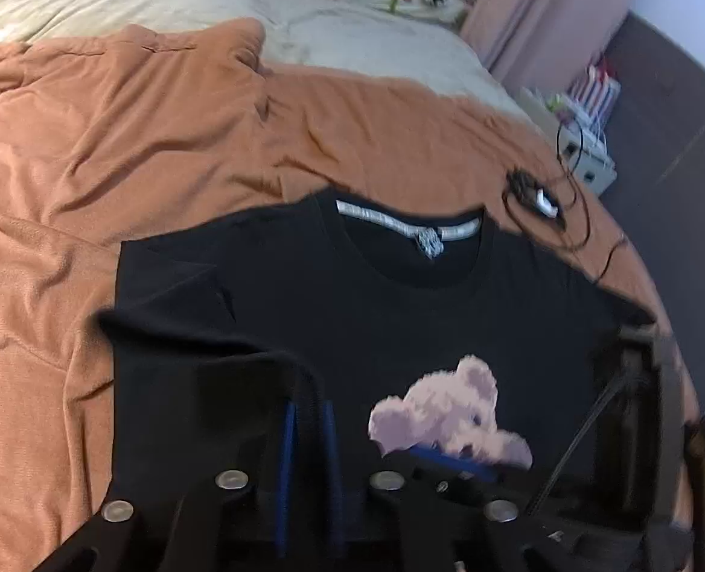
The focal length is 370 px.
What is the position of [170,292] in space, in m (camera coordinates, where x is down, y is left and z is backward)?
(0.003, 0.124, -0.236)

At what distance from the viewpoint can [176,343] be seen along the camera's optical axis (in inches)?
8.45

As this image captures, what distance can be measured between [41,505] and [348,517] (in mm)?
215

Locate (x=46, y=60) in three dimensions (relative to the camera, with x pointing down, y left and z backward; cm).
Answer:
(-31.6, 38.6, -30.4)

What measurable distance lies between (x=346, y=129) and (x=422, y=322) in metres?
0.251

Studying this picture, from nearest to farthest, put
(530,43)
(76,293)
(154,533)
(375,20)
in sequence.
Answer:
1. (154,533)
2. (76,293)
3. (375,20)
4. (530,43)

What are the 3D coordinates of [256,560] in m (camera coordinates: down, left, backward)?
(0.053, 0.017, -0.057)

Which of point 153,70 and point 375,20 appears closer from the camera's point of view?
point 153,70

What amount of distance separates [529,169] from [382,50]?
40.7 cm

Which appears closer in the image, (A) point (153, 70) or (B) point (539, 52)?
(A) point (153, 70)

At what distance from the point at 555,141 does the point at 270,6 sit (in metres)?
1.061

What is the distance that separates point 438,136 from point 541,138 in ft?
1.273

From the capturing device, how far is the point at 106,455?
17.7 centimetres

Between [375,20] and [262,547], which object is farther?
[375,20]

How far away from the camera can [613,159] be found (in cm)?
132.4

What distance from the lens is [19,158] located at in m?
0.234

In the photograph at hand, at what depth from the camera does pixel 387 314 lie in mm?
305

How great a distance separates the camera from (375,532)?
0.206 feet

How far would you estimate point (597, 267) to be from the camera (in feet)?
1.617

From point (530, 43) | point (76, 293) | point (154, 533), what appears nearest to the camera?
point (154, 533)

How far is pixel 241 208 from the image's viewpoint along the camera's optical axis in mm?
298

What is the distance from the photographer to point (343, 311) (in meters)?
0.288

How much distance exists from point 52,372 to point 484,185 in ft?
1.680
